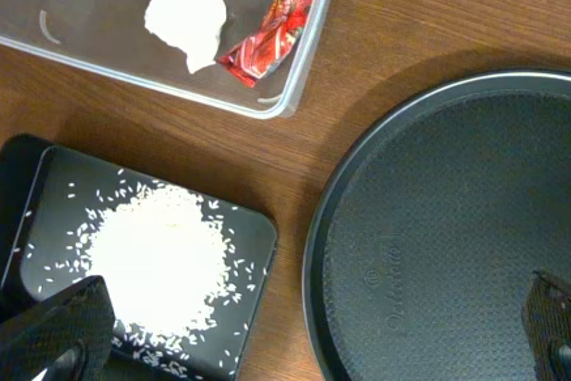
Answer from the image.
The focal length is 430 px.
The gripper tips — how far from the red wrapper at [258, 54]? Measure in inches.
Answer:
Approx. 12 in.
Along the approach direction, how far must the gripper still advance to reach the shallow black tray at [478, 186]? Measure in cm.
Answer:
Approx. 25 cm.
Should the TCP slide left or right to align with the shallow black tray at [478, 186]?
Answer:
Right.
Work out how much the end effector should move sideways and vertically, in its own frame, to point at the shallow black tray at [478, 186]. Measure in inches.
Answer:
5 in to the right, then 5 in down.
